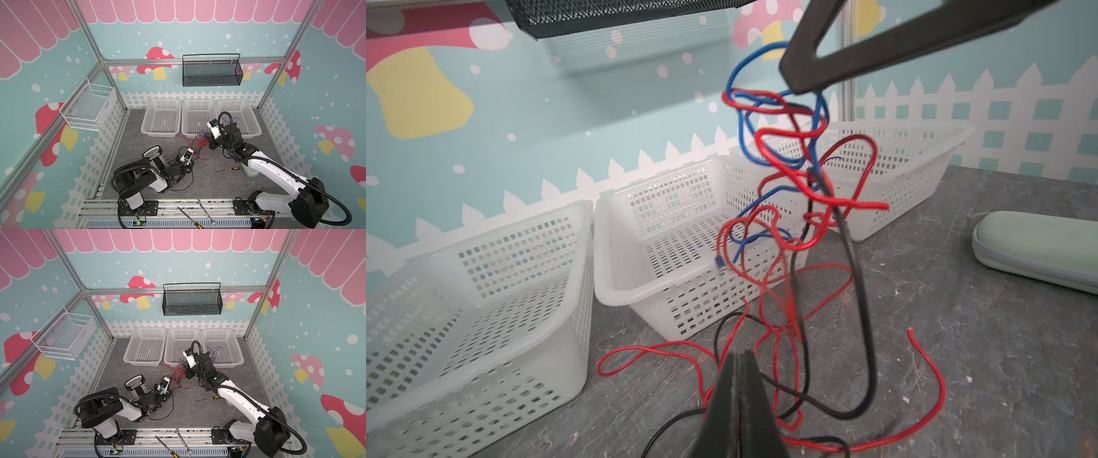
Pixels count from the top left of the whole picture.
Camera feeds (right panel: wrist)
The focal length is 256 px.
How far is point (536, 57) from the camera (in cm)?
42.1
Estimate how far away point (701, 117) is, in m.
0.570
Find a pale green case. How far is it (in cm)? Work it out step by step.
Position in the image: (1035, 254)
Edge pixels: (1032, 277), (1040, 214)
Span in the image = √((1040 - 1032)² + (277 - 214)²) = 64 px
True span ≈ 6.6 cm
Depth = focal length × true span / span in the image = 256 × 6.6 / 64 = 26.4 cm
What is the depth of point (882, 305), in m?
0.274
